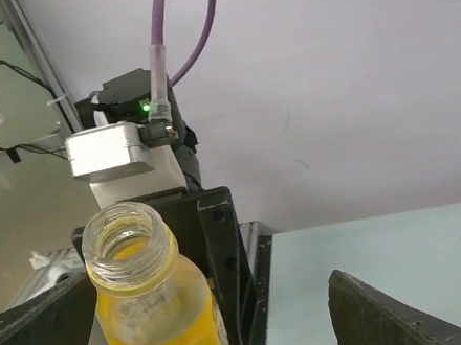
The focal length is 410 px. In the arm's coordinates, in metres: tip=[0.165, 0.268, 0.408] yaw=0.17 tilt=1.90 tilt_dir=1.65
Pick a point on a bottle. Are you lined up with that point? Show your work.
Bottle: pixel (158, 315)
Spot straight below the gripper: below the picture
Error right in the picture: about -0.023 m
Error up in the picture: about -0.003 m
Picture right, in the arm's axes = (cos(yaw), sin(yaw)) = (cos(0.17), sin(0.17)) = (0.986, 0.169)
Picture up, in the arm's axes = (-sin(yaw), cos(yaw)) = (-0.169, 0.986)
Move = error right * picture right + error up * picture up = -0.023 * (0.986, 0.169) + (-0.003) * (-0.169, 0.986) = (-0.022, -0.007) m
Goal = tip + move = (0.165, 0.268) + (-0.022, -0.007) = (0.143, 0.261) m
Length of the move = sqrt((-0.022)^2 + (-0.007)^2) = 0.023 m
Lined up (within 0.02 m)? 0.023 >= 0.02, so no
